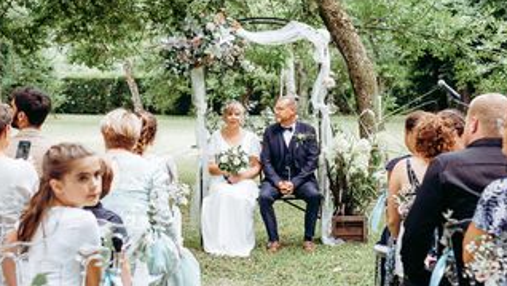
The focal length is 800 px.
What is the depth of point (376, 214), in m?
7.064
